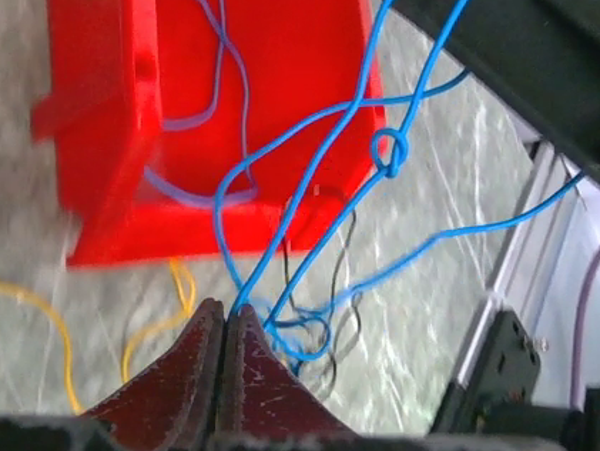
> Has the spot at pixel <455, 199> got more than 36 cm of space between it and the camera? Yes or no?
Yes.
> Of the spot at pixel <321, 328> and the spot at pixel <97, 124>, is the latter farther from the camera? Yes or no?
No.
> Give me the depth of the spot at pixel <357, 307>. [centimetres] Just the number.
35.8
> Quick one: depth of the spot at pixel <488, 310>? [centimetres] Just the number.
46.3
